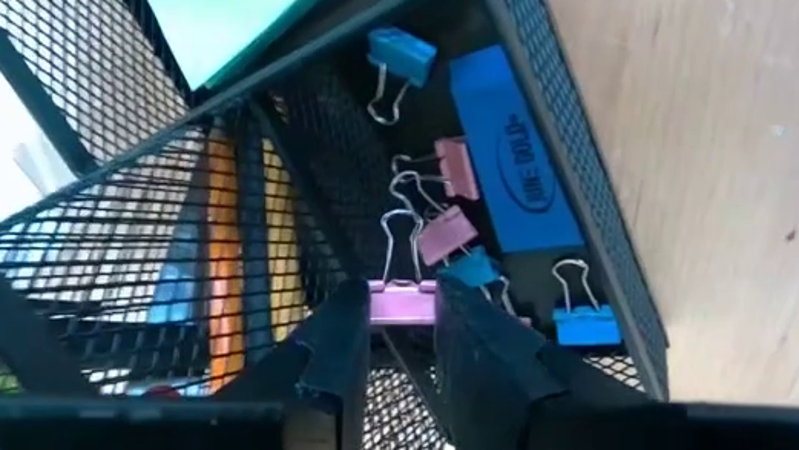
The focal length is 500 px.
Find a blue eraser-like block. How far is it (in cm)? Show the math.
Position in the image: (511, 172)
Edges: (467, 54), (545, 249)
Size in pixels = √((545 − 467)² + (249 − 54)²) = 210 px
Real size ≈ 5.2 cm
Distance = focal length × real size / size in pixels = 500 × 5.2 / 210 = 12.4 cm
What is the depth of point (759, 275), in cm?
11.4
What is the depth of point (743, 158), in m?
0.10
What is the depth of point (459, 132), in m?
0.12
